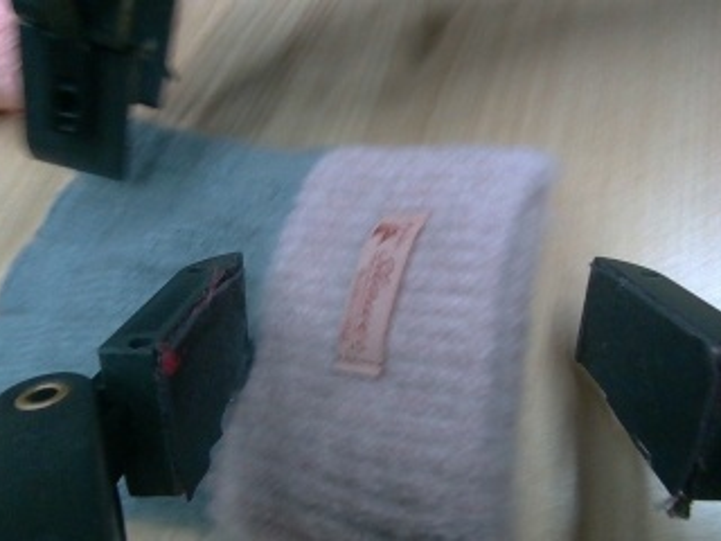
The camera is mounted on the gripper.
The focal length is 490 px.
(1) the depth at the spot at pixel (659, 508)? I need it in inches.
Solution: 3.5
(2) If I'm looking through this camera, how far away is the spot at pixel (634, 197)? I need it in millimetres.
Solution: 121
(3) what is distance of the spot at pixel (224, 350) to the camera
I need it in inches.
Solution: 3.4
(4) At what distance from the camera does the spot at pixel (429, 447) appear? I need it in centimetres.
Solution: 8.8
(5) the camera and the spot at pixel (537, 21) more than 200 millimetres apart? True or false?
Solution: false
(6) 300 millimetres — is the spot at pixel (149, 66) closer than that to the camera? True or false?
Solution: true
